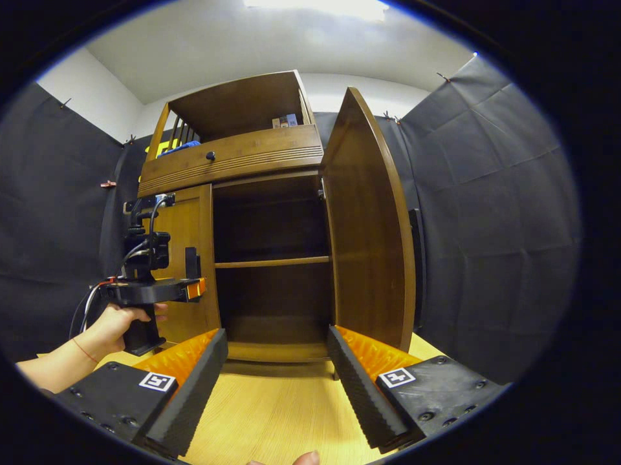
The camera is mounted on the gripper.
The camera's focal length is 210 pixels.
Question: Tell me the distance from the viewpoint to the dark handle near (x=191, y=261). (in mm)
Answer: The depth is 411 mm.

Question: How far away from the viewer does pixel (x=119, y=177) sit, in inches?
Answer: 34.3 in from the camera.

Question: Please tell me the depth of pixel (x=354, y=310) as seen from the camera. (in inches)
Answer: Close to 11.8 in.

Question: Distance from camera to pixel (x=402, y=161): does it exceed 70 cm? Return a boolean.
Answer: true

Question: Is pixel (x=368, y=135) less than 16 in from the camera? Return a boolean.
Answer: true

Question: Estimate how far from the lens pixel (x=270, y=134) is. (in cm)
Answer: About 50.0 cm from the camera.

